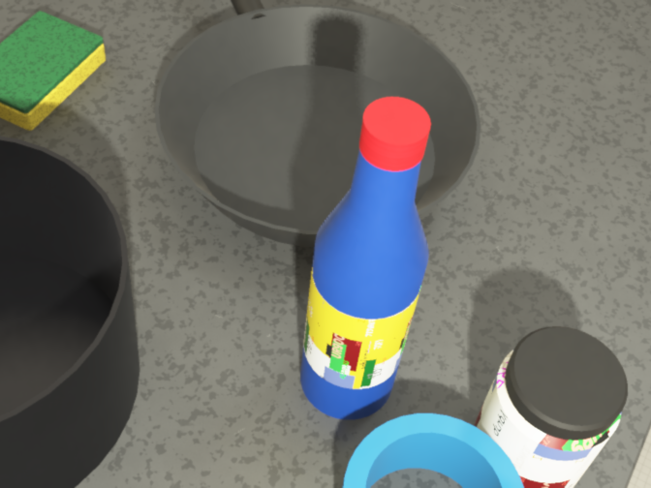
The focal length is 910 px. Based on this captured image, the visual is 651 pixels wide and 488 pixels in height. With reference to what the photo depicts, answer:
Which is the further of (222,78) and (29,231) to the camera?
(222,78)

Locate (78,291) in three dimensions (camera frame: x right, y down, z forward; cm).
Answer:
(-16.4, 3.2, 60.7)

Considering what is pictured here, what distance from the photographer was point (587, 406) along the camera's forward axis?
0.478 m

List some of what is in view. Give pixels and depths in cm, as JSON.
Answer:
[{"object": "bottle", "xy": [367, 268], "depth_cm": 45.2}, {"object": "jar", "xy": [554, 405], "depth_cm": 47.7}, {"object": "pan", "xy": [302, 112], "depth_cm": 72.7}, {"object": "sponge", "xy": [33, 70], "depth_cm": 70.3}]

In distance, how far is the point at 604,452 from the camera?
1.869ft

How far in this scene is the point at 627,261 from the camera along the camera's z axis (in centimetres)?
66.5

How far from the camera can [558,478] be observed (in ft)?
1.684

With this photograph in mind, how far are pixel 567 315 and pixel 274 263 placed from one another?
206 mm

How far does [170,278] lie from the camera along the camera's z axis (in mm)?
624

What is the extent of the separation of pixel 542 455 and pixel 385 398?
112mm

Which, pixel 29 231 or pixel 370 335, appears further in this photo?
pixel 29 231

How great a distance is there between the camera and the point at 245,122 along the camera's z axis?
71.5 centimetres

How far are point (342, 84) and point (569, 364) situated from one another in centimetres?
34.4

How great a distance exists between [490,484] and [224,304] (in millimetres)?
212

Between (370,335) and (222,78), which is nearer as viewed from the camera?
(370,335)

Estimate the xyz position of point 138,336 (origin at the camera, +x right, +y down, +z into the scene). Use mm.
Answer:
(-122, 60, 594)

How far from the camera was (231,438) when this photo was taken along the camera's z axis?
556 mm

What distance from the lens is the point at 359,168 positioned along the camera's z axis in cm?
42.3
